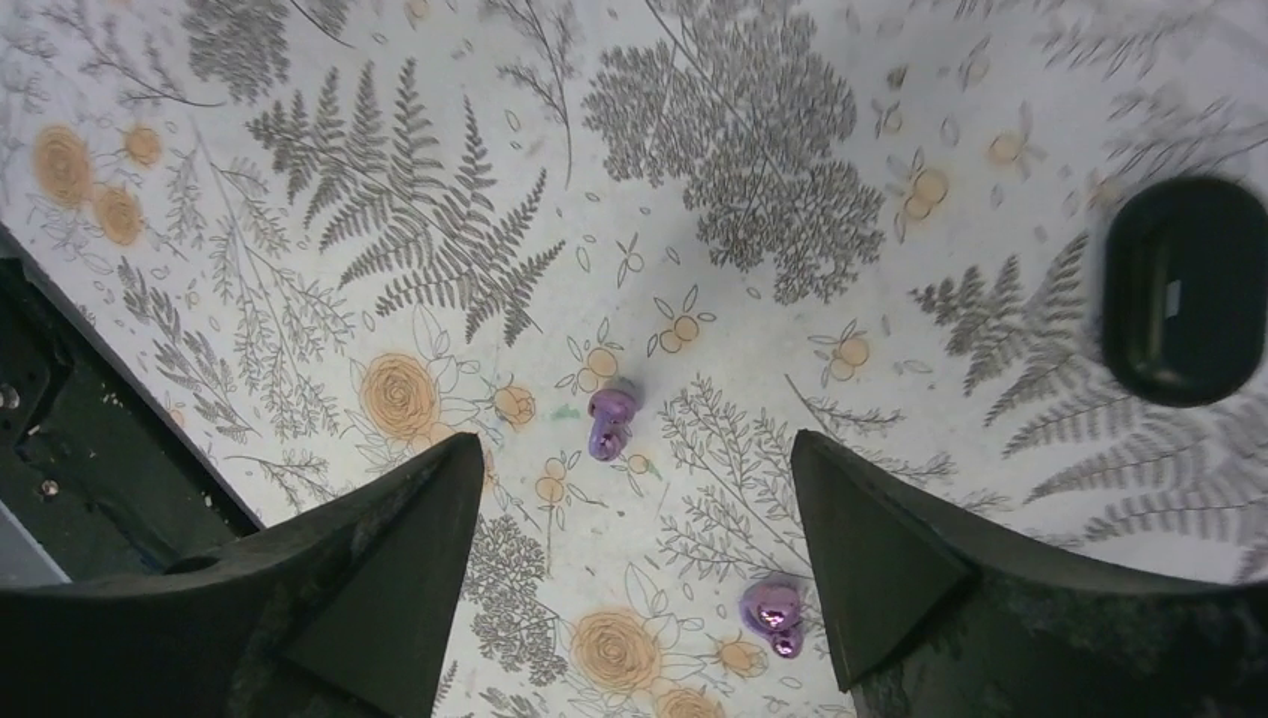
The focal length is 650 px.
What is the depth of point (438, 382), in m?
0.280
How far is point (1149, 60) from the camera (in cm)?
19.0
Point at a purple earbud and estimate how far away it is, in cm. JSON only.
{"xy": [613, 404], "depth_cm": 24.5}
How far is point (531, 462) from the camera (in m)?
0.275
